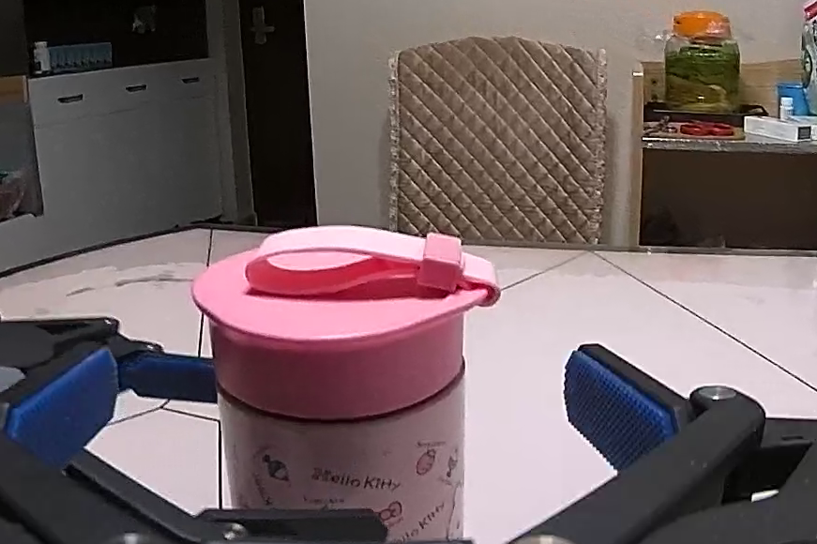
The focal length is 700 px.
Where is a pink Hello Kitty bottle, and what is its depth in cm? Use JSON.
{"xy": [333, 325], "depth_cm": 18.5}
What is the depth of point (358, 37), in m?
1.520
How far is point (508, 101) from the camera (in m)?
1.268
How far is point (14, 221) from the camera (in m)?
2.210
